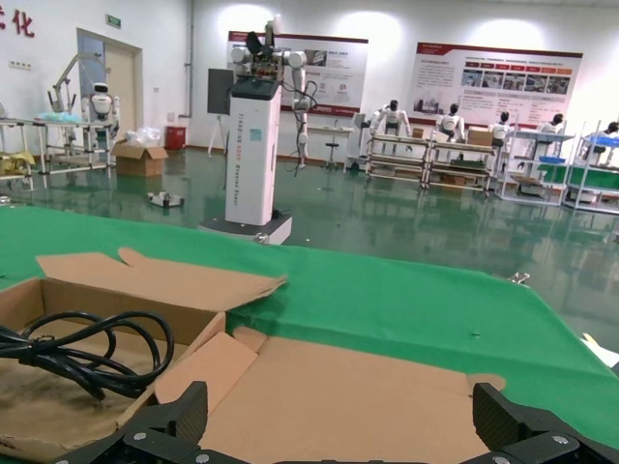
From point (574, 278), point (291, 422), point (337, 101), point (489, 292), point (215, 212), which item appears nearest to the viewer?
point (291, 422)

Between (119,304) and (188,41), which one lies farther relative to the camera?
(188,41)

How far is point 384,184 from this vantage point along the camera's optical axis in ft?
20.029

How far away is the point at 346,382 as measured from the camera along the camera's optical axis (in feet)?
1.321

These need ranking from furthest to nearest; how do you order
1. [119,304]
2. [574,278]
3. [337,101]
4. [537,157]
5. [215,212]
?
[337,101], [537,157], [215,212], [574,278], [119,304]

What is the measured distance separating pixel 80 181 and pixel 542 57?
6920mm

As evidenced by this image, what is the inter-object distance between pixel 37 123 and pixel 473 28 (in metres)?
6.323

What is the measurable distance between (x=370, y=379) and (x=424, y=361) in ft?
0.293

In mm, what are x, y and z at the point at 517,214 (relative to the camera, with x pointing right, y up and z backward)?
(2782, 273, -5079)

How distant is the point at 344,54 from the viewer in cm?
643.8

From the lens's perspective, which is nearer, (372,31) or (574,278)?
(574,278)

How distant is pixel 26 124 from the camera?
412.6cm

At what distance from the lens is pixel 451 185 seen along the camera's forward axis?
20.431 feet

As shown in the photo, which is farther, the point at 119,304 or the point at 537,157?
the point at 537,157

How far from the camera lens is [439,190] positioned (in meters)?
6.036

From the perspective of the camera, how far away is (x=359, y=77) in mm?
6482

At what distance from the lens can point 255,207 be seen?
2.594 m

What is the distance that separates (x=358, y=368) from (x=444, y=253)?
10.219 ft

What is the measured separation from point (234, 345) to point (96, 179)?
503.9 centimetres

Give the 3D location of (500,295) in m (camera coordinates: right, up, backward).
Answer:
(0.337, -0.109, -0.672)

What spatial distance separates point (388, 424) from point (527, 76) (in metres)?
7.164

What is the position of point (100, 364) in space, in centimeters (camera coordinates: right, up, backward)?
(-20.9, -12.9, -37.1)

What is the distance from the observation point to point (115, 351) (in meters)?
0.422
